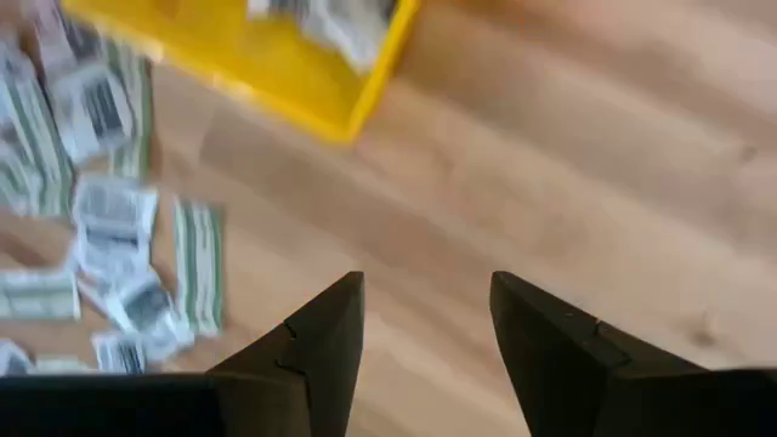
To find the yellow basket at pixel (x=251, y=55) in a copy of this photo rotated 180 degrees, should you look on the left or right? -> right
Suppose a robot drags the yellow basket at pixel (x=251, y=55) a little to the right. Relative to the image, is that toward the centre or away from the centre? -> toward the centre
